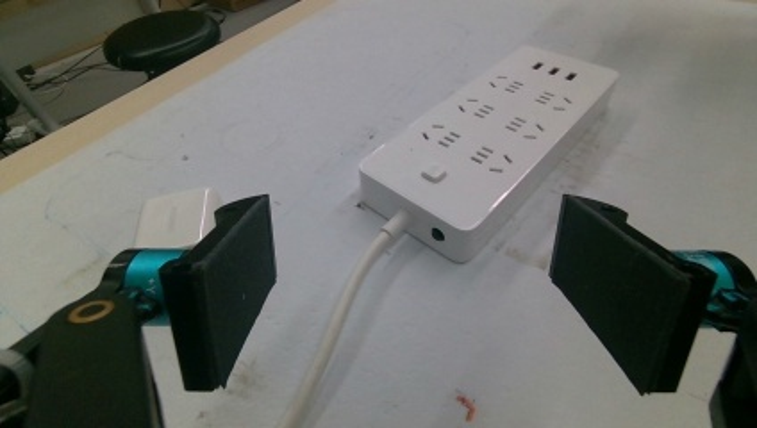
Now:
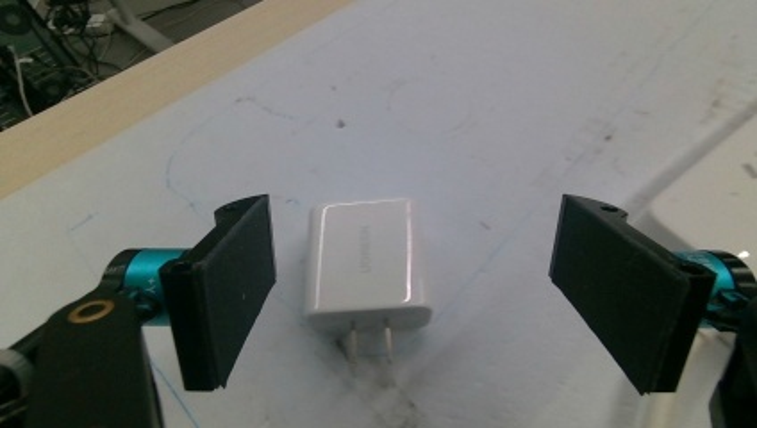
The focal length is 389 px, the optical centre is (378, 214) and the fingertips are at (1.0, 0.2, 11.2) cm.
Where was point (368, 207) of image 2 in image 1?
[178, 196]
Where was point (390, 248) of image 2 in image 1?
[188, 217]
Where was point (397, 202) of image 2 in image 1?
[200, 190]
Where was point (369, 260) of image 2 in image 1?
[173, 230]
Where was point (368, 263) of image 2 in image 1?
[172, 228]
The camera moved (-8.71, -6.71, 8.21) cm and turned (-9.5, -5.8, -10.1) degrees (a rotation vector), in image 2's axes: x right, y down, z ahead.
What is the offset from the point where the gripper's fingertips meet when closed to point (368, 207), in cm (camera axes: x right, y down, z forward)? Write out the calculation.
Match in image 1: (178, 196)
Lens distortion: small
Corrected for the turn = (178, 196) rotated by (9.5, 5.8, 10.1) degrees = (232, 102)
Shift in x = 232 - 368 = -136 px
Pixels from centre = 232 - 378 = -146 px
Depth = (focal length · move right - pixels from centre · move ahead) / shift = (389 · (-8.71) - (-146) · 8.21) / (-136) = (-3388.19 - (-1198.66)) / (-136) = -2189.53 / (-136) = 16.1 cm
Right of the camera = (x - centre x) · depth / focal length = (368 - 378) · 16.1 / 389 = -0.4 cm
Down from the camera = (y - centre y) · depth / focal length = (207 - 214) · 16.1 / 389 = -0.3 cm
From the fingertips = (right, down, depth) - fingertips = (-0.4, -0.3, 16.1) - (1.0, 0.2, 11.2) = (-1.4, -0.5, 4.9) cm
Would closing now pinch that exact spot? no
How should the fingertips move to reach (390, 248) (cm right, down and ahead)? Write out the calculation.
Match in image 1: (188, 217)
Lens distortion: small
Corrected for the turn = (188, 217) rotated by (9.5, 5.8, 10.1) degrees = (239, 124)
Shift in x = 239 - 390 = -151 px
Pixels from centre = 239 - 378 = -139 px
Depth = (focal length · move right - pixels from centre · move ahead) / shift = (389 · (-8.71) - (-139) · 8.21) / (-151) = (-3388.19 - (-1141.19)) / (-151) = -2247 / (-151) = 14.9 cm
Right of the camera = (x - centre x) · depth / focal length = (390 - 378) · 14.9 / 389 = 0.5 cm
Down from the camera = (y - centre y) · depth / focal length = (248 - 214) · 14.9 / 389 = 1.3 cm
From the fingertips = (right, down, depth) - fingertips = (0.5, 1.3, 14.9) - (1.0, 0.2, 11.2) = (-0.5, 1.1, 3.7) cm
Would closing now pinch that exact spot? no
